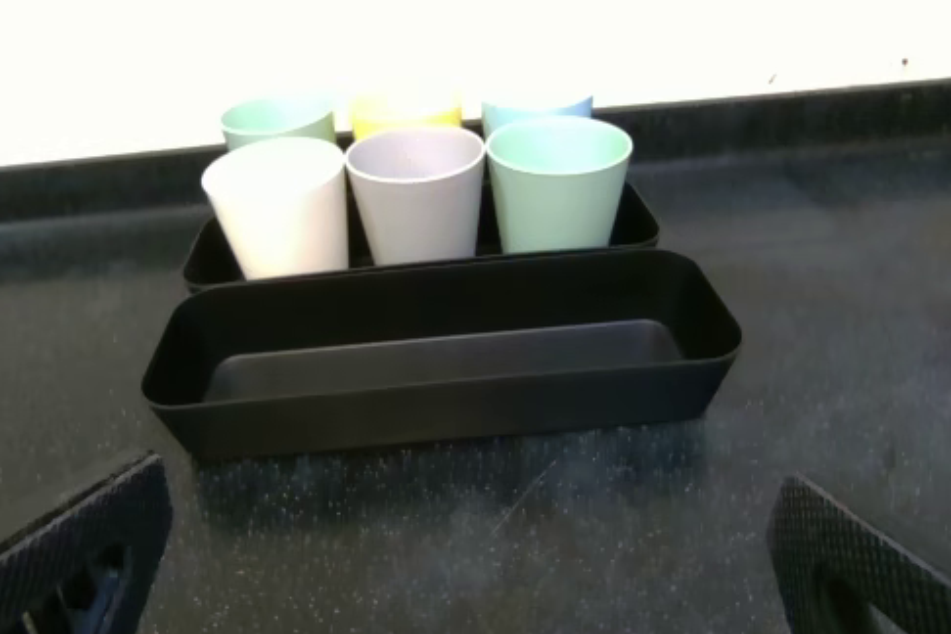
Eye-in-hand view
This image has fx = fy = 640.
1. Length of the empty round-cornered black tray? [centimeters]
27.0 cm.
